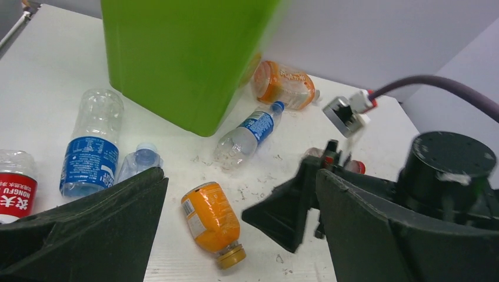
[request] Which thirds line could the blue-labelled bottle at x=90, y=160 reach without crossing the centre of the frame: left or right?
[reply] Left
[request] If you walked around to the far side and faced the camera, would the blue-labelled bottle at x=90, y=160 be on your left or right relative to the orange bottle at x=210, y=215?
[reply] Right
